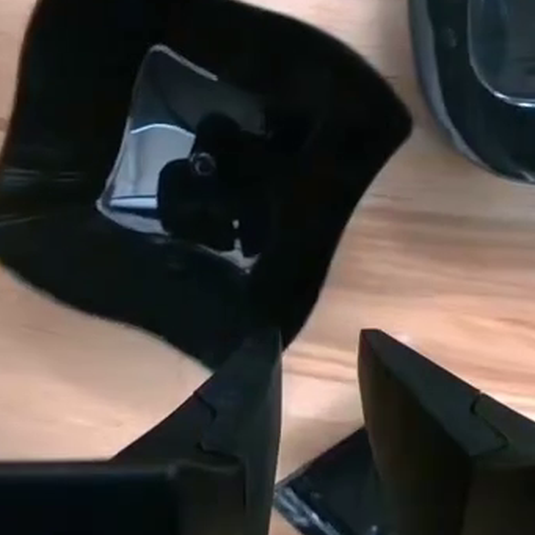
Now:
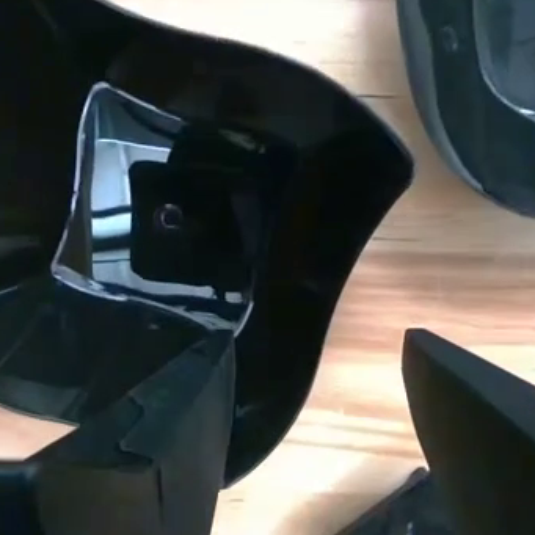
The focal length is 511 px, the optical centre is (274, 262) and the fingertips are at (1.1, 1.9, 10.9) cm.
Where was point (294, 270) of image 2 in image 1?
[301, 221]
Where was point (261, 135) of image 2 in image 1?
[287, 99]
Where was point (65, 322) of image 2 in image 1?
[104, 248]
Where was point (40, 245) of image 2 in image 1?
[90, 181]
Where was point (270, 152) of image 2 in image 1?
[293, 114]
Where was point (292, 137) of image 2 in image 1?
[313, 100]
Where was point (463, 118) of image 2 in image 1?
[458, 98]
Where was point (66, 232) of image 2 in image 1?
[113, 173]
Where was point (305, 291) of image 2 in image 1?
[308, 240]
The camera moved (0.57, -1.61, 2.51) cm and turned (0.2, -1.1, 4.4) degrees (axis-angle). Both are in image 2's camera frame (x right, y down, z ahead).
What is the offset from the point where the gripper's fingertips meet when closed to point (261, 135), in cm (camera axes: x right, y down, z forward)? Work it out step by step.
Same point in image 1: (287, 99)
Lens distortion: small
Corrected for the turn = (287, 99) rotated by (-0.2, 1.1, -4.4) degrees = (284, 100)
Disparity in y = 100 − 135 = -35 px
Pixels from centre = 100 − 262 = -162 px
Depth = (focal length × move down − pixels from centre × move ahead) / disparity = (511 × (-1.61) − (-162) × 2.51) / (-35) = (-822.71 − (-406.62)) / (-35) = -416.09 / (-35) = 11.9 cm
Right of the camera = (x − centre x) × depth / focal length = (261 − 274) × 11.9 / 511 = -0.3 cm
Down from the camera = (y − centre y) × depth / focal length = (135 − 262) × 11.9 / 511 = -3.0 cm
Offset = (right, down, depth) − fingertips = (-0.3, -3.0, 11.9) − (1.1, 1.9, 10.9) = (-1.4, -4.9, 1.0) cm
Between the fingers? no
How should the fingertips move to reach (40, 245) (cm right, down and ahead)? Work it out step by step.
Same point in image 1: (90, 181)
Lens distortion: small
Corrected for the turn = (90, 181) rotated by (-0.2, 1.1, -4.4) degrees = (96, 197)
Disparity in x = 96 − 40 = 56 px
Pixels from centre = 96 − 274 = -178 px
Depth = (focal length × move right − pixels from centre × move ahead) / disparity = (511 × 0.57 − (-178) × 2.51) / 56 = (291.27 − (-446.78)) / 56 = 738.05 / 56 = 13.2 cm
Right of the camera = (x − centre x) × depth / focal length = (40 − 274) × 13.2 / 511 = -6.0 cm
Down from the camera = (y − centre y) × depth / focal length = (245 − 262) × 13.2 / 511 = -0.4 cm
Offset = (right, down, depth) − fingertips = (-6.0, -0.4, 13.2) − (1.1, 1.9, 10.9) = (-7.1, -2.3, 2.3) cm
Between the fingers? no
